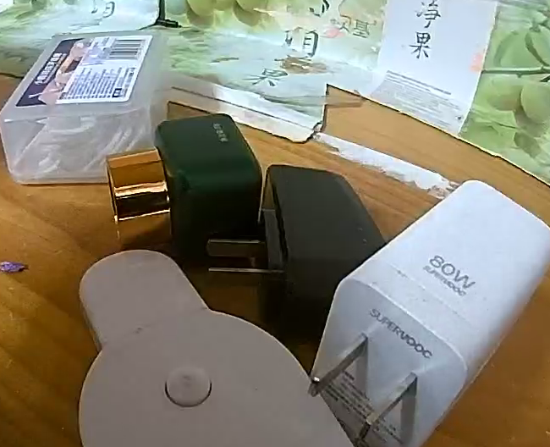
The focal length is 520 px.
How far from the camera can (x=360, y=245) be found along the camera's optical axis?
0.14 metres

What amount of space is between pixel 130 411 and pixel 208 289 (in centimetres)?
5.9

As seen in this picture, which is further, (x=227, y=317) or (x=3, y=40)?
(x=3, y=40)

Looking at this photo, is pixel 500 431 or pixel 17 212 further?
pixel 17 212

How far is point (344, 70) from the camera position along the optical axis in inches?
11.54

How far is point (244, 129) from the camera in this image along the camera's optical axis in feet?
0.76

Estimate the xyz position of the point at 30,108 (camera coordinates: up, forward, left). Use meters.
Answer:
(0.046, 0.176, 0.088)

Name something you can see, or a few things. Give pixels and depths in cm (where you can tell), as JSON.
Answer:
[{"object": "dark green charger", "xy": [213, 182], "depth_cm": 14.4}, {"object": "black adapter", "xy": [316, 232], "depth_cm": 14.5}, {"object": "white charger", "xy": [434, 308], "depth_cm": 9.3}, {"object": "clear plastic box", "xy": [79, 106]}, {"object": "gold cap", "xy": [136, 190], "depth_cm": 14.7}]

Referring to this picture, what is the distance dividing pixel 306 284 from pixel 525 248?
0.183 feet

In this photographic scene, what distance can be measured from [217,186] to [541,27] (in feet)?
0.66

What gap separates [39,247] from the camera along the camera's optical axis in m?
0.17

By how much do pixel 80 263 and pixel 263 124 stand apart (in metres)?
0.11

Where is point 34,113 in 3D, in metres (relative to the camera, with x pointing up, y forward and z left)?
(0.043, 0.175, 0.086)

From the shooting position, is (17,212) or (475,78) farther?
(475,78)

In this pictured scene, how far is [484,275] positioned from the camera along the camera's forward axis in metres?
0.10

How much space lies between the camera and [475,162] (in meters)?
0.24

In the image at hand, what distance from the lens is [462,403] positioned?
0.14m

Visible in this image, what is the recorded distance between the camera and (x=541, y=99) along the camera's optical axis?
25.4cm
